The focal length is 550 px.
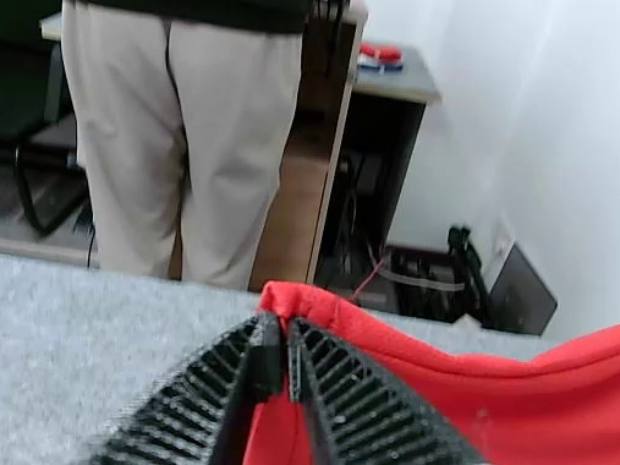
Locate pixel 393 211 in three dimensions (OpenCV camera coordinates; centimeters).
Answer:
(25.3, -6.5, 169.6)

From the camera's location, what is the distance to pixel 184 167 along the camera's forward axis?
0.90m

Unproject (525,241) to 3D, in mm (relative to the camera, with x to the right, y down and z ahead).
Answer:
(529, 22, 1378)

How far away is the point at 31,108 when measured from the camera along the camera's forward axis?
158.7cm

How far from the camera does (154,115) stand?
0.80m

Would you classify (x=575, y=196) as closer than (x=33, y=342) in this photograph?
No

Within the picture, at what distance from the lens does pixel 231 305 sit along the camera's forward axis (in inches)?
23.96

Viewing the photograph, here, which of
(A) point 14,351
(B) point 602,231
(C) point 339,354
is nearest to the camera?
(C) point 339,354

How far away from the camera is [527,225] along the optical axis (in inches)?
53.79

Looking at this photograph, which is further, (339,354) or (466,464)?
(339,354)

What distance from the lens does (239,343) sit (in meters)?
0.12

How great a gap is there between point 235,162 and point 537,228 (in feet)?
2.68

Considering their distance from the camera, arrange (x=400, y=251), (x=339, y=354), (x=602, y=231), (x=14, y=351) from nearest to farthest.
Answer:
(x=339, y=354) → (x=14, y=351) → (x=602, y=231) → (x=400, y=251)

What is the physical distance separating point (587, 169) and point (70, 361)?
1030mm

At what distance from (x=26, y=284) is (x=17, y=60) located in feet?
4.94

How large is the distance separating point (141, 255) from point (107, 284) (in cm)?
33.8

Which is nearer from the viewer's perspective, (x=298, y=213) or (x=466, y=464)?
(x=466, y=464)

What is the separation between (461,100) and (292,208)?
615 mm

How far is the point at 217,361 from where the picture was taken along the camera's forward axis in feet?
0.35

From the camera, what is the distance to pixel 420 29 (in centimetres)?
152.4

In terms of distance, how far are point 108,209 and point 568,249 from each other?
932 millimetres

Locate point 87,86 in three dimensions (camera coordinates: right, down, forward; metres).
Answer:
(-0.316, -0.208, 0.788)

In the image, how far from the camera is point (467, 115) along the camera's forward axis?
1.52 metres
